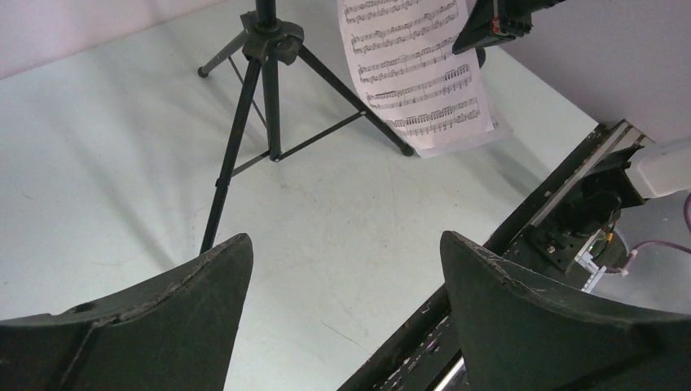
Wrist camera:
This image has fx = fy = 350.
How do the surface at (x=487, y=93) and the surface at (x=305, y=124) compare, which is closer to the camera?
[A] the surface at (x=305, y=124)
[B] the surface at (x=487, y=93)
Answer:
A
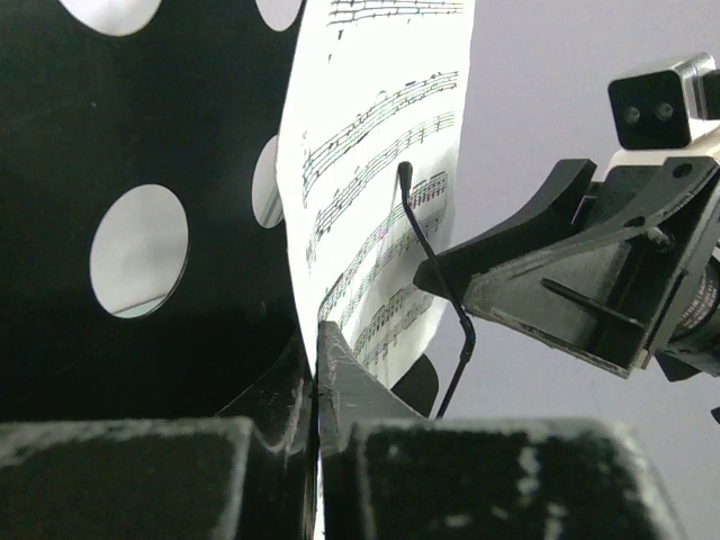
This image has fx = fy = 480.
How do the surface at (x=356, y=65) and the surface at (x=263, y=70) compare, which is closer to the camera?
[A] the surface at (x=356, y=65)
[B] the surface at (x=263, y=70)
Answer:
B
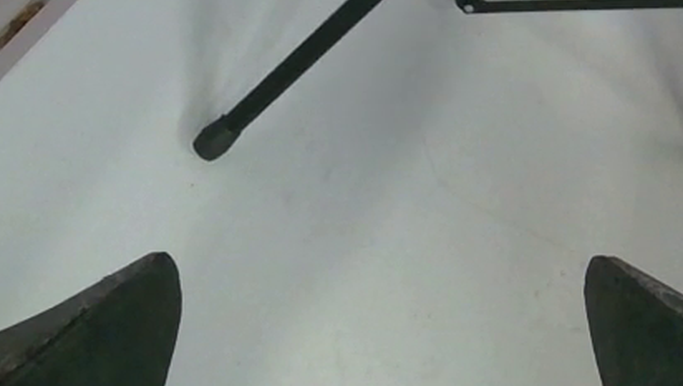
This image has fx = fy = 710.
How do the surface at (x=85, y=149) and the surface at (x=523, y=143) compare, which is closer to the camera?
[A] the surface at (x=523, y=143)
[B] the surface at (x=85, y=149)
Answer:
B
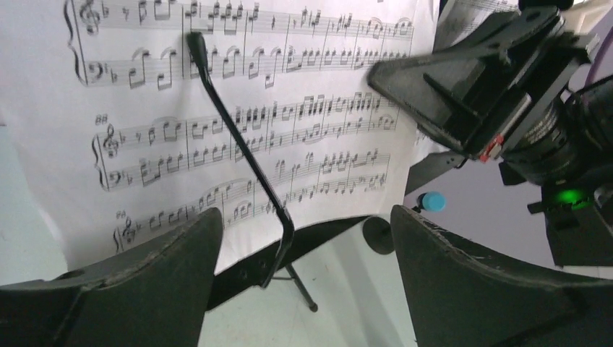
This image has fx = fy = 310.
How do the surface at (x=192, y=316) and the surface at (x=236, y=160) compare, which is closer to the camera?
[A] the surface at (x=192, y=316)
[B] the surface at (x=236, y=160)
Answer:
A
